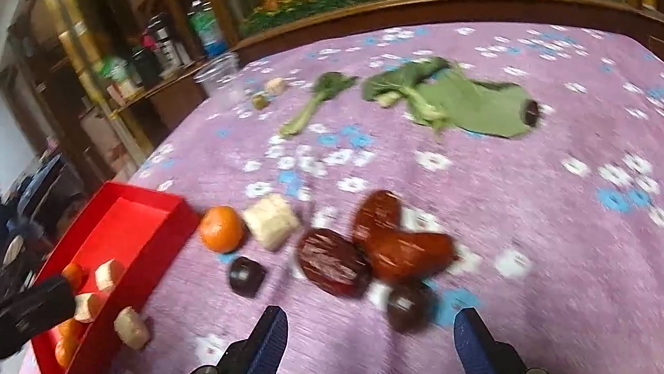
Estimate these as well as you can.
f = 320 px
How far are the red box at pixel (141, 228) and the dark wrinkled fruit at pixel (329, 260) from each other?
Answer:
approximately 0.264 m
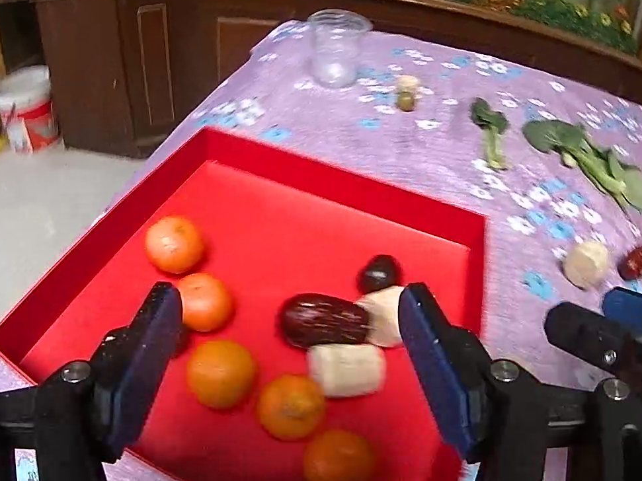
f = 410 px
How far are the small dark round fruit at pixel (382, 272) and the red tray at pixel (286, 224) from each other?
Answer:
approximately 0.083 m
